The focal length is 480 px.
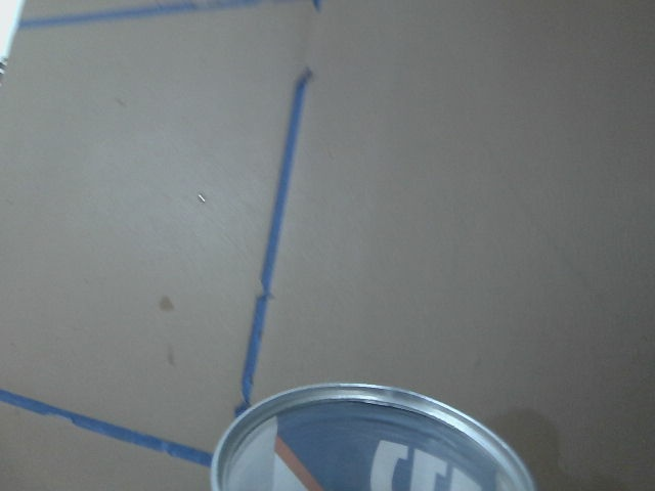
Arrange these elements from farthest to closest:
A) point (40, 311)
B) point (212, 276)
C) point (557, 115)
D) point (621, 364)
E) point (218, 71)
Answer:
point (40, 311) → point (218, 71) → point (212, 276) → point (557, 115) → point (621, 364)

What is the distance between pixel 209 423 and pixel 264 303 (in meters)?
0.09

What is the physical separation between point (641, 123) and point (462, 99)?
100mm

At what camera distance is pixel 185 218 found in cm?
36.0

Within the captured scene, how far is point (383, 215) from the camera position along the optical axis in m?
0.31

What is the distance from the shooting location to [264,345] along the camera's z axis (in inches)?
12.68

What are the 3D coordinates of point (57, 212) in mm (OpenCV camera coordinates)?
(-229, -31, 403)

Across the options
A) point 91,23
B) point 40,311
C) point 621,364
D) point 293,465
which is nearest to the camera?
point 293,465

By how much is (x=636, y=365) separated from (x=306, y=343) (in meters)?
0.19

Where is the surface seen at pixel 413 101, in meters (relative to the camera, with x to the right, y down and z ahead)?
(0.056, -0.096, 0.312)

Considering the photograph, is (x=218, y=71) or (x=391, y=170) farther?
(x=218, y=71)

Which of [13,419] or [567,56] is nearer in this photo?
[567,56]

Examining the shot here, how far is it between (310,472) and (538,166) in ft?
0.72

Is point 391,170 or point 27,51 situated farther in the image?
point 27,51

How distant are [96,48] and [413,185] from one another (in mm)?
312

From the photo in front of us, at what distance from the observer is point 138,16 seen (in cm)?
40.5

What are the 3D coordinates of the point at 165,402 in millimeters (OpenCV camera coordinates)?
(-117, 111, 341)

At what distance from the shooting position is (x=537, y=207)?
0.910 feet

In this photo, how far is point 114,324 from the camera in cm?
36.7

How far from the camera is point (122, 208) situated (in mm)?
381

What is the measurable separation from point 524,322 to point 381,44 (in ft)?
0.67

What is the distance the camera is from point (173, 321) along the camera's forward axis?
1.146ft

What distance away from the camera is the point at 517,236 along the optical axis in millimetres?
279
